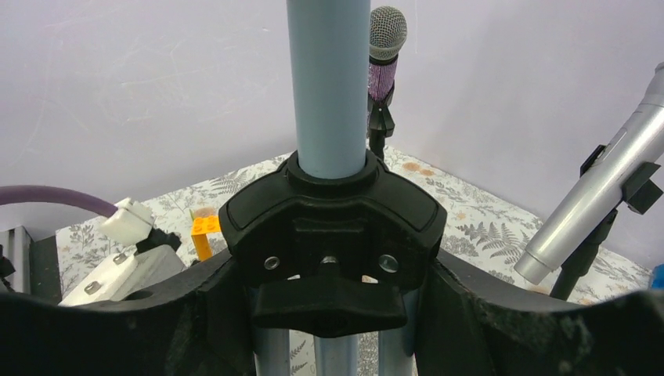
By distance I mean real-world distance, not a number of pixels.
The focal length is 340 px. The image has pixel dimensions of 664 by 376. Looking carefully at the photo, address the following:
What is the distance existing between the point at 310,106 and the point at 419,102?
0.702 meters

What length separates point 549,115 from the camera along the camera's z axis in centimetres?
54.1

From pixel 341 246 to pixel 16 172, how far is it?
720mm

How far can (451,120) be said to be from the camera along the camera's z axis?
68.8 centimetres

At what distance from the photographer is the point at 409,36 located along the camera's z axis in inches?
27.27

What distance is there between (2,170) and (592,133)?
937 millimetres

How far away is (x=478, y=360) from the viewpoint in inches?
2.46

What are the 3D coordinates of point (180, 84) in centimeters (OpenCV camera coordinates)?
(-30.5, -21.2, 66.4)

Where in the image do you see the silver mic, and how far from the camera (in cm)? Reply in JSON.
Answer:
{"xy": [604, 199], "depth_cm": 27.8}

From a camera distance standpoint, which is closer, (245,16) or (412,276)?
(412,276)

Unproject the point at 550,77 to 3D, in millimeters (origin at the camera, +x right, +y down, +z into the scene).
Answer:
(333, -178, 519)

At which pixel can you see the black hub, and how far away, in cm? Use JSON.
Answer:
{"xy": [330, 227], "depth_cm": 8.7}

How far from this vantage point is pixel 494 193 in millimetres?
671

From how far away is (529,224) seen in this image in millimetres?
590

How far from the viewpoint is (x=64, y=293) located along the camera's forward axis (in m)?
0.475

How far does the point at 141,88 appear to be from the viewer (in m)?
0.625

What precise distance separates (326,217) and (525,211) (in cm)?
64.1

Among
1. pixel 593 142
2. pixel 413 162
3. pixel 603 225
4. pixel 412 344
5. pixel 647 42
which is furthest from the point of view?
pixel 413 162

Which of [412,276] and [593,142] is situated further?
[593,142]

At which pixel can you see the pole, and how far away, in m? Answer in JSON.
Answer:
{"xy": [330, 78], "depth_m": 0.078}
